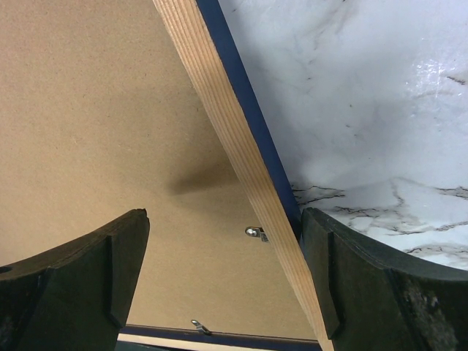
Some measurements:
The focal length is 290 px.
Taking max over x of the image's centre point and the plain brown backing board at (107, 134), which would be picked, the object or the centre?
the centre
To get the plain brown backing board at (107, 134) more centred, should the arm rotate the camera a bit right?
no
